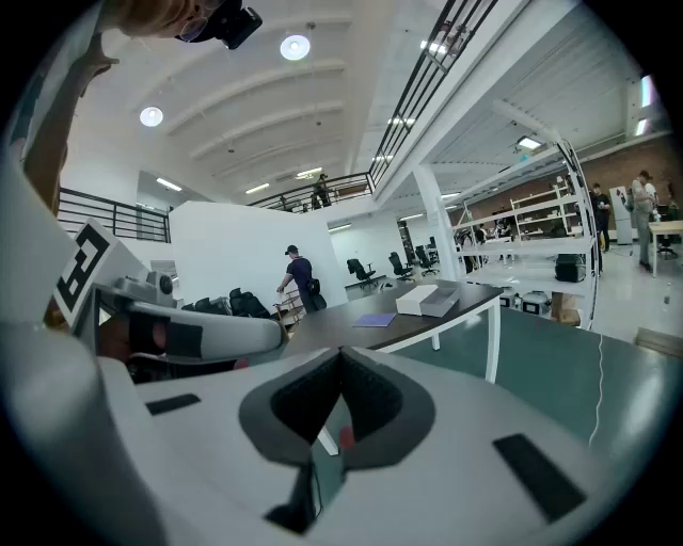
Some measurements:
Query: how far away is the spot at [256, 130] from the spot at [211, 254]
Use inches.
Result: 171.4 in
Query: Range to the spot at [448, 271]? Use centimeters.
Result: 253.9 cm
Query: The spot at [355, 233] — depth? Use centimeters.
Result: 592.4 cm
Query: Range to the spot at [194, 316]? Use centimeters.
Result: 7.4 cm
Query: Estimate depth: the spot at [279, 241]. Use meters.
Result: 3.239 m
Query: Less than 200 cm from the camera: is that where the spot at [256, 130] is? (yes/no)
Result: no
